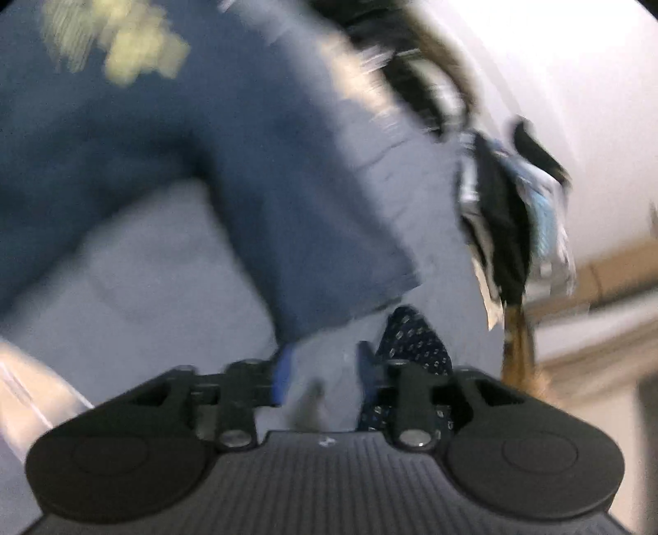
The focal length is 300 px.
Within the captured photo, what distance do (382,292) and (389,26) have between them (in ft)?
2.038

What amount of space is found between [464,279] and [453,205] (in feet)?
0.629

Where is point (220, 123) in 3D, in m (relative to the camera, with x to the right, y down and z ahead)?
(-0.079, -0.114, 0.199)

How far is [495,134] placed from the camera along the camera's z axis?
119.9cm

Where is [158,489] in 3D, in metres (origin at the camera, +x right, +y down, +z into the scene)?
(-0.030, 0.038, 0.038)

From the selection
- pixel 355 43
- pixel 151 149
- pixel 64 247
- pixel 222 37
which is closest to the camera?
pixel 64 247

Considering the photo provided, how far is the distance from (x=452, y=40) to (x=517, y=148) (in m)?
0.773

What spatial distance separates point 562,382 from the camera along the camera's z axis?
90.7cm

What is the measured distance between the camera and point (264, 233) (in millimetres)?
193

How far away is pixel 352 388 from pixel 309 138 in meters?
0.222

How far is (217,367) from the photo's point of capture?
0.159 metres

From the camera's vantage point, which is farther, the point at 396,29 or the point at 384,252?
the point at 396,29

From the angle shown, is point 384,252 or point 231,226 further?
point 384,252

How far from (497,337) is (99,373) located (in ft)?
2.256

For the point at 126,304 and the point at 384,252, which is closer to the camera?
the point at 126,304

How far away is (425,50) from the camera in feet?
2.911

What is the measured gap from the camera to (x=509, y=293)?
25.38 inches

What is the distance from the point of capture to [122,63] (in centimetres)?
15.2

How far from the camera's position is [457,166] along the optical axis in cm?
81.4

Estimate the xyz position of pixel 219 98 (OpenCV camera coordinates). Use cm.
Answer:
(-8.7, -14.6, 21.0)

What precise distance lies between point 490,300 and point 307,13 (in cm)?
73.4

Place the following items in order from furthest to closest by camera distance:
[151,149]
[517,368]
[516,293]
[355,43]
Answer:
1. [517,368]
2. [516,293]
3. [355,43]
4. [151,149]

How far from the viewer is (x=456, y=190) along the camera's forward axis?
0.694 m
